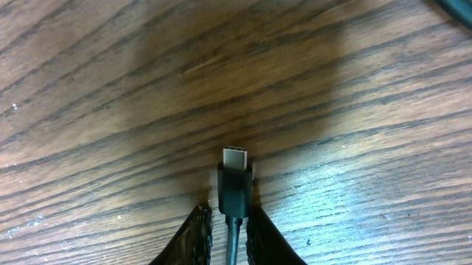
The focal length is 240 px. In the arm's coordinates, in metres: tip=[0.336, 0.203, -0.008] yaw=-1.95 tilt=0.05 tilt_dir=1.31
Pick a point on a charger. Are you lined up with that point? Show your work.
Charger: pixel (234, 180)
Going straight down, the gripper lands at: (233, 219)
Error right in the picture ≈ 0.000 m
Error up in the picture ≈ 0.021 m
Picture right, in the arm's axes = (cos(yaw), sin(yaw)) = (cos(-1.95), sin(-1.95)) = (-0.370, -0.929)
Picture up, in the arm's axes = (-sin(yaw), cos(yaw)) = (0.929, -0.370)
Move = error right · picture right + error up · picture up = 0.000 · (-0.370, -0.929) + 0.021 · (0.929, -0.370) = (0.020, -0.008) m
Goal = tip + move = (0.336, 0.203) + (0.020, -0.008) = (0.356, 0.195) m
Length of the move = √(0.020² + (-0.008)²) = 0.022 m
Lined up (within 0.02 m)? 0.022 ≥ 0.02, so no
